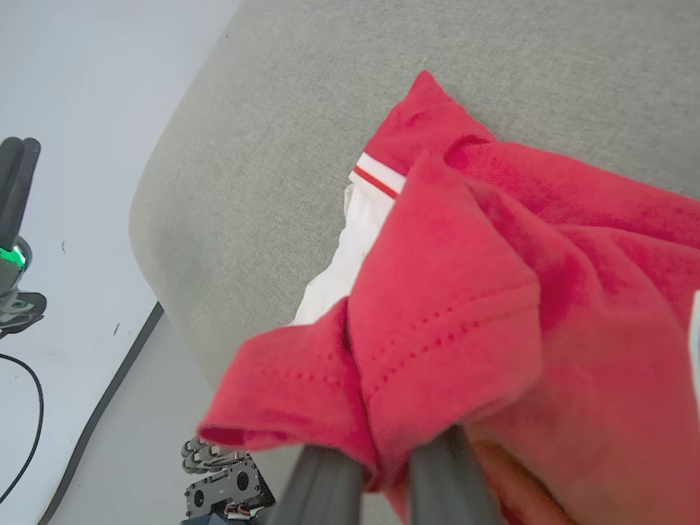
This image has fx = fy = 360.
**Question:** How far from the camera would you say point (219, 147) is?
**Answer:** 35.8 cm

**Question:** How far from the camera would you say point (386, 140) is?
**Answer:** 17.1 cm

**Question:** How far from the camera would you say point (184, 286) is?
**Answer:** 34.4 cm

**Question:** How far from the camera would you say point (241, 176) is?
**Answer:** 31.5 cm

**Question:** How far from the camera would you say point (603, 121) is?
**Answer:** 15.0 cm

